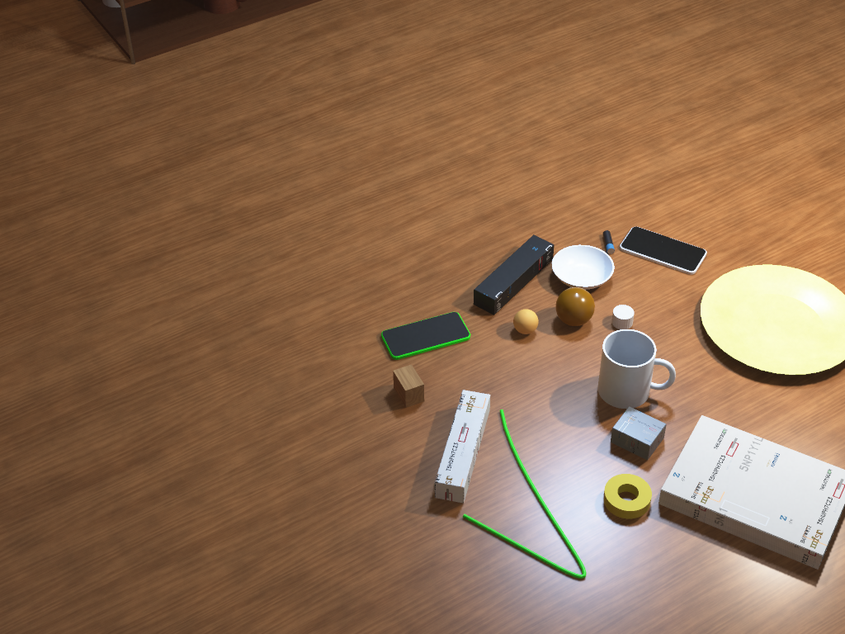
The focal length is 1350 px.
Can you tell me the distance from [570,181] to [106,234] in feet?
2.909

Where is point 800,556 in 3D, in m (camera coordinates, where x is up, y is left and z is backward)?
(-0.348, -0.548, -1.954)

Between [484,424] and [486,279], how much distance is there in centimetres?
31.3

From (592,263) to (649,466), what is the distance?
18.33 inches

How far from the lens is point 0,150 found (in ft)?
8.817

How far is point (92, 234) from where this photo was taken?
98.44 inches

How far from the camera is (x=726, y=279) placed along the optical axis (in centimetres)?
236.7

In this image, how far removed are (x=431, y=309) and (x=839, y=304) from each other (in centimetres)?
70.6

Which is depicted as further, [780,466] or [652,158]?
[652,158]

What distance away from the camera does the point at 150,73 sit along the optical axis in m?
2.875

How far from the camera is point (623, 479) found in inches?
80.74

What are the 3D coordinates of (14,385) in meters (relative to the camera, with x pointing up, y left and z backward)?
(-0.113, 0.676, -2.230)

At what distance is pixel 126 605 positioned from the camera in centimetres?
192.1

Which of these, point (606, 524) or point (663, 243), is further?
point (663, 243)

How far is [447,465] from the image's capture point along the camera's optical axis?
2048 millimetres

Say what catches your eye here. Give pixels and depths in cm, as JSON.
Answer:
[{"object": "book", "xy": [757, 491], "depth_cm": 201.2}]

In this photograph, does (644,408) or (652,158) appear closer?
(644,408)

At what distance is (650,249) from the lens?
96.16 inches
